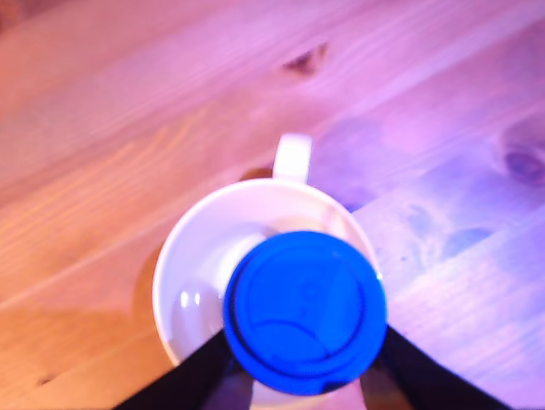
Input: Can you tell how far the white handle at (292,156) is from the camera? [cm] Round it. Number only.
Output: 19
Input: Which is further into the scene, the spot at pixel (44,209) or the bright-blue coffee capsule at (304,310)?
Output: spot at pixel (44,209)
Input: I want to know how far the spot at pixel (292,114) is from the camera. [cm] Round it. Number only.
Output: 26
